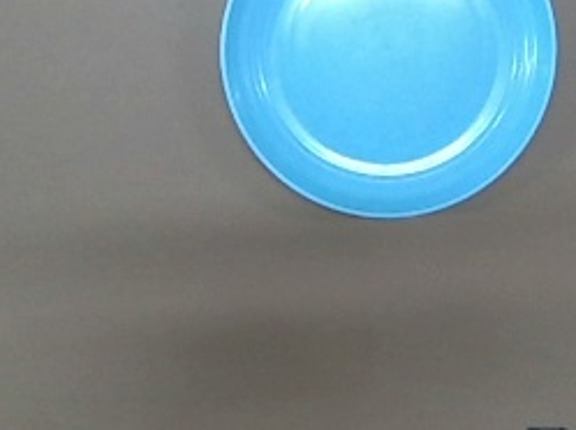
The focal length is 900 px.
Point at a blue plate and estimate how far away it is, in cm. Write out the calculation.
Pixel: (387, 47)
Opposite edges: (220, 50), (556, 50)
Size in pixels = 556 − 220 = 336 px
Actual size ≈ 19.7 cm
Depth = focal length × actual size ÷ size in pixels = 900 × 19.7 ÷ 336 = 52.8 cm
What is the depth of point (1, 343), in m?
0.568
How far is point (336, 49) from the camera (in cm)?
54.3
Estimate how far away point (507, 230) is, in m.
0.560
